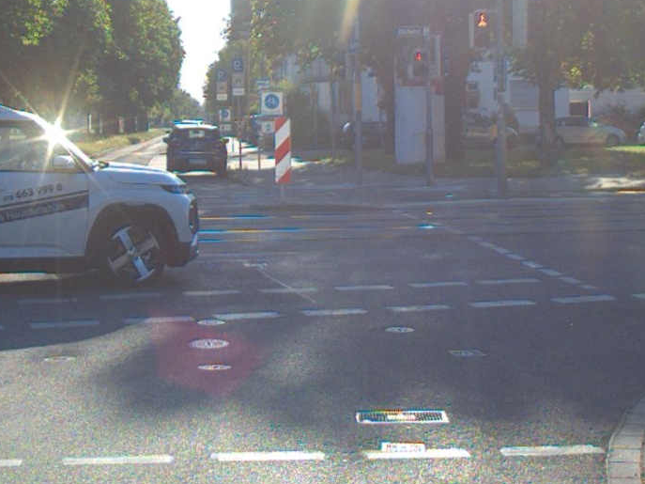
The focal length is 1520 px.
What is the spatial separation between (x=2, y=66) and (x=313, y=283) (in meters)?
54.5

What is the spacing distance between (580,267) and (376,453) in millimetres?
7907

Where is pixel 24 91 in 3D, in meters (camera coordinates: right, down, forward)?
(-13.41, -6.43, 67.73)

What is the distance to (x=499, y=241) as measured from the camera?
17277mm

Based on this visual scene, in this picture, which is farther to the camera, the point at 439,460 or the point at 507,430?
the point at 507,430

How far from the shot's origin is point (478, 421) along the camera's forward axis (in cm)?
803

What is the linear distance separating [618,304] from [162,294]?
3808 millimetres

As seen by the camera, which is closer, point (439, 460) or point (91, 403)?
point (439, 460)

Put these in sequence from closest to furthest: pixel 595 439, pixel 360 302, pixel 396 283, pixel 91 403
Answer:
pixel 595 439, pixel 91 403, pixel 360 302, pixel 396 283

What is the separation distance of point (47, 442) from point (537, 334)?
14.5ft

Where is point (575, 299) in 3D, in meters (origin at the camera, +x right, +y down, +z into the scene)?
(2.05, 0.44, 12.37)

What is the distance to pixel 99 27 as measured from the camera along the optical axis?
7010 cm

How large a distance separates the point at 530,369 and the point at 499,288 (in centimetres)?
362

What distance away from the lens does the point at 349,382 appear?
908 centimetres

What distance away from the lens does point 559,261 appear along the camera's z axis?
15.0 metres

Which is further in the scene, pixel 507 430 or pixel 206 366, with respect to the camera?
pixel 206 366

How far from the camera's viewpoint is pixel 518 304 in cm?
1218

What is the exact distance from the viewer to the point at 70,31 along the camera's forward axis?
2669 inches

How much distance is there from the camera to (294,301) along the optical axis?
12.6 meters

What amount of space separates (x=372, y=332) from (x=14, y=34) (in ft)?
149

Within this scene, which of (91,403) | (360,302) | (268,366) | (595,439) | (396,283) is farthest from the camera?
(396,283)

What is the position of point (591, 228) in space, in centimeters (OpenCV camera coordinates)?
(326, -16, 1861)

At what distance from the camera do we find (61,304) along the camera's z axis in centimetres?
1258
